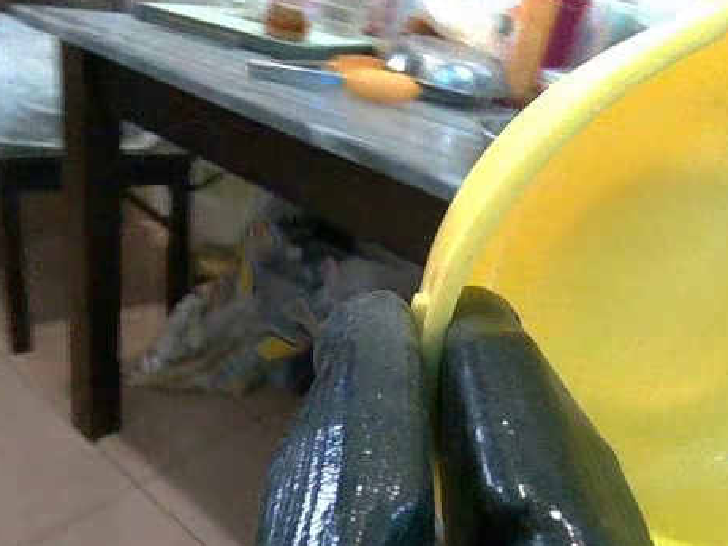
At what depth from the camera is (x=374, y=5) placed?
1.182 m

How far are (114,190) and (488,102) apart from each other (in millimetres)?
544

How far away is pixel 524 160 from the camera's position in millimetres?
76

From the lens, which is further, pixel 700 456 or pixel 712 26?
pixel 700 456

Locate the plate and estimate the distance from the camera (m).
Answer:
(657,296), 0.135 m

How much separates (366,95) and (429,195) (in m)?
0.242

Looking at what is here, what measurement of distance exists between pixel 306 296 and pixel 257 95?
0.636 m

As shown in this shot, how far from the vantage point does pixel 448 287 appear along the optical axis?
0.080 metres

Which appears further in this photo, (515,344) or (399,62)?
(399,62)

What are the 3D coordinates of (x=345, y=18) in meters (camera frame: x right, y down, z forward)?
(-0.030, -0.413, 1.061)

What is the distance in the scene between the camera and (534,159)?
0.075 m

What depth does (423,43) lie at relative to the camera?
2.802ft

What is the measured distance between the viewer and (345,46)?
0.983 m

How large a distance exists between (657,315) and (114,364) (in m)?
1.070

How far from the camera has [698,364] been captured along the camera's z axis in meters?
0.142

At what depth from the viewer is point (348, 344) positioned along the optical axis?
0.074 m

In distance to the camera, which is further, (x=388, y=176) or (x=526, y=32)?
(x=526, y=32)

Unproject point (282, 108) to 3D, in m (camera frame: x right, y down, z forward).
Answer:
(-0.078, -0.156, 0.620)
